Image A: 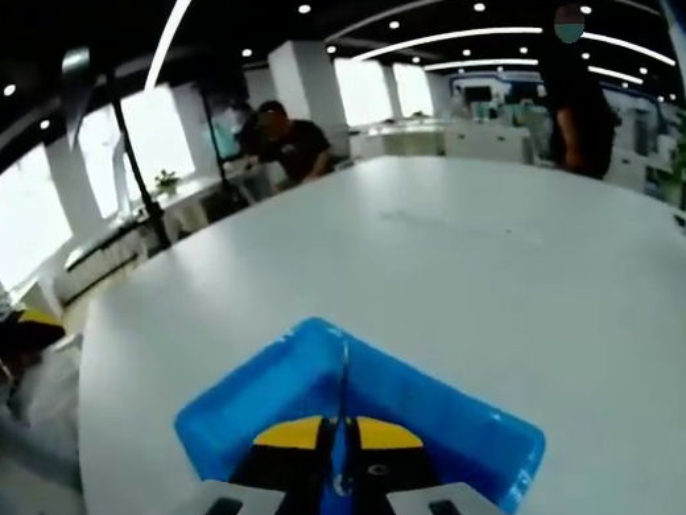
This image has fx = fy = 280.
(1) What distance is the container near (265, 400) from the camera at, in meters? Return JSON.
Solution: {"value_m": 0.17}
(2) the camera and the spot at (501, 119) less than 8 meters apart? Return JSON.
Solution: {"value": true}
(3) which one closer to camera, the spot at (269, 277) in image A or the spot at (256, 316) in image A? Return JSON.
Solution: {"value": "spot at (256, 316) in image A"}
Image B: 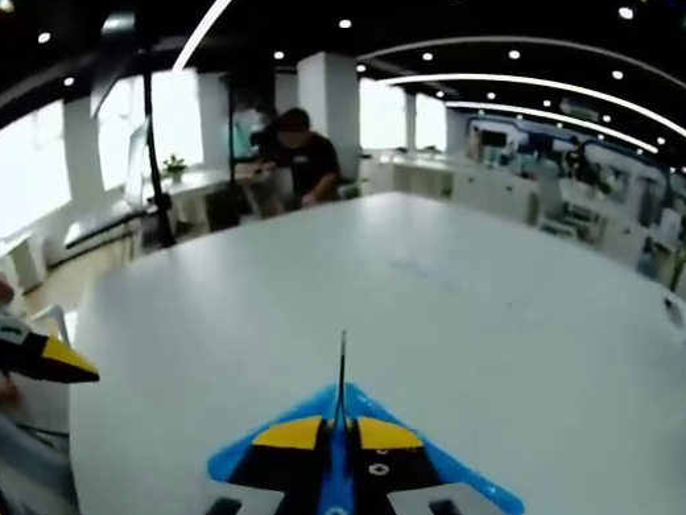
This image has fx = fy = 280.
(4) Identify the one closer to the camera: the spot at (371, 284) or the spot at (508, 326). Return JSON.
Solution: {"value": "spot at (508, 326)"}
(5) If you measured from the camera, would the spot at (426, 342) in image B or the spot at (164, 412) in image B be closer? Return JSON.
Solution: {"value": "spot at (164, 412) in image B"}
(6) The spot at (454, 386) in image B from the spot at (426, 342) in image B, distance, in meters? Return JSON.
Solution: {"value_m": 0.07}
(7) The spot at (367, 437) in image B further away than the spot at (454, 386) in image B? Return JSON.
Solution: {"value": false}
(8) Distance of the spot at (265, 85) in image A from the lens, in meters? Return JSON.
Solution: {"value_m": 3.78}
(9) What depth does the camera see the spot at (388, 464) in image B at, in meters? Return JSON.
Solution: {"value_m": 0.07}
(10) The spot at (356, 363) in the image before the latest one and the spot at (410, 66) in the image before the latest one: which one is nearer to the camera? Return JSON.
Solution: {"value": "spot at (356, 363) in the image before the latest one"}
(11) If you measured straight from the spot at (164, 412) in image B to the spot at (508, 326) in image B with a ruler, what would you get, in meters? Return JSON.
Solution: {"value_m": 0.43}
